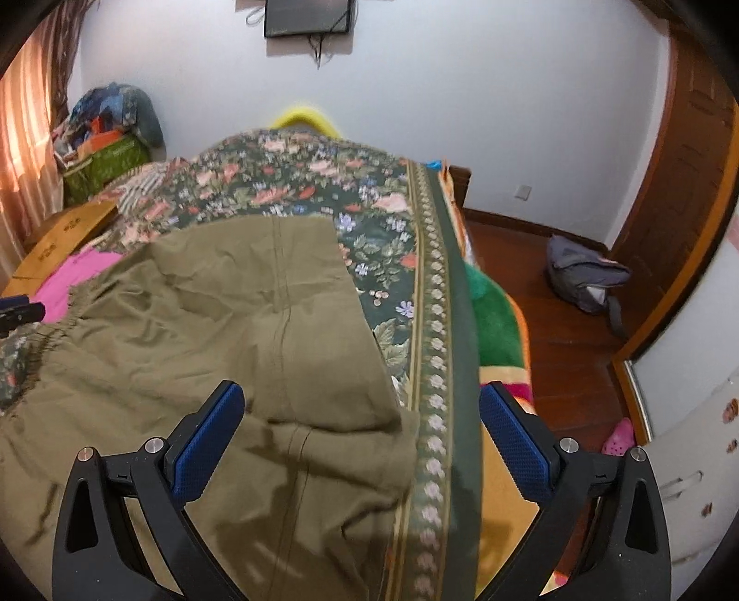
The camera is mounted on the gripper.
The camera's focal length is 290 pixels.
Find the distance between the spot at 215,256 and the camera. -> The camera is 10.7 inches from the spot at 215,256.
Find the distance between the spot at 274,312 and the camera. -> The camera is 8.9 inches from the spot at 274,312.
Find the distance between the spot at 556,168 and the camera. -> The camera is 48.7 inches from the spot at 556,168.
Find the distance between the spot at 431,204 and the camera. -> The camera is 15.7 inches from the spot at 431,204.
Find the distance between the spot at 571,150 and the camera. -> The camera is 44.3 inches from the spot at 571,150.
